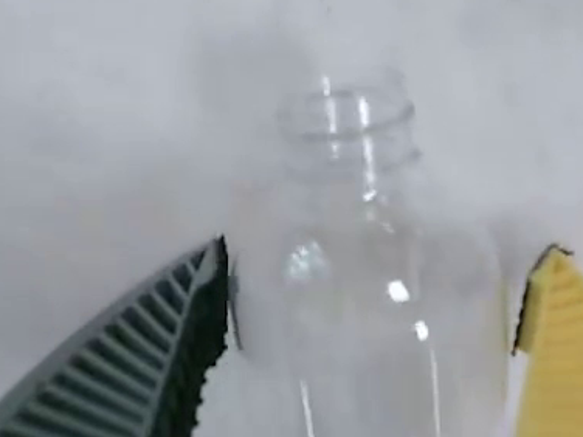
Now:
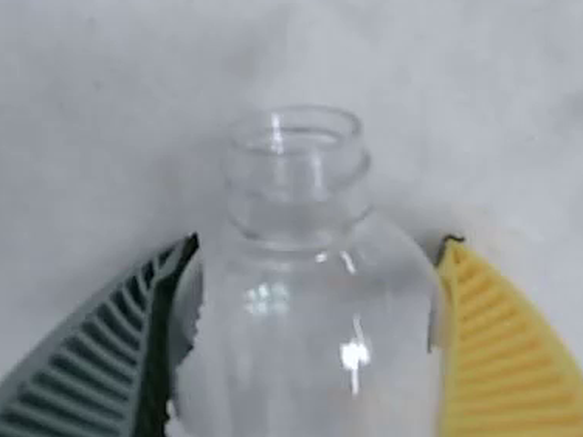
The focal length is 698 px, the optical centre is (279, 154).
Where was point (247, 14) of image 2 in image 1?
[26, 94]
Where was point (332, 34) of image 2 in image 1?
[104, 93]
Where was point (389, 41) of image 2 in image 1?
[155, 86]
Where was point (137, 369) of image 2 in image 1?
moved
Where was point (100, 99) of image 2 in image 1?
out of view
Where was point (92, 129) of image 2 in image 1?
out of view
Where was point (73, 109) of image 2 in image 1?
out of view
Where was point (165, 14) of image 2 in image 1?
out of view
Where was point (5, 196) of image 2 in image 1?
out of view
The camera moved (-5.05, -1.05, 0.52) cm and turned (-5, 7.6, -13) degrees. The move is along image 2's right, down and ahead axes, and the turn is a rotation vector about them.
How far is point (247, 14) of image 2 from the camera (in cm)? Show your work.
Same point in image 1: (26, 94)
Lens distortion: small
With the camera's turn undone = (26, 94) rotated by (5, -7.6, 13) degrees = (-60, -44)
Disparity in x = -60 − 247 = -307 px
Pixels from centre = -60 − 279 = -339 px
Depth = (focal length × move right − pixels from centre × move ahead) / disparity = (698 × (-5.05) − (-339) × 0.52) / (-307) = (-3524.9 − (-176.28)) / (-307) = -3348.62 / (-307) = 10.9 cm
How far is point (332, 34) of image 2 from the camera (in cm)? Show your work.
Same point in image 1: (104, 93)
Lens distortion: small
With the camera's turn undone = (104, 93) rotated by (5, -7.6, 13) degrees = (26, -24)
Disparity in x = 26 − 332 = -306 px
Pixels from centre = 26 − 279 = -253 px
Depth = (focal length × move right − pixels from centre × move ahead) / disparity = (698 × (-5.05) − (-253) × 0.52) / (-306) = (-3524.9 − (-131.56)) / (-306) = -3393.34 / (-306) = 11.1 cm
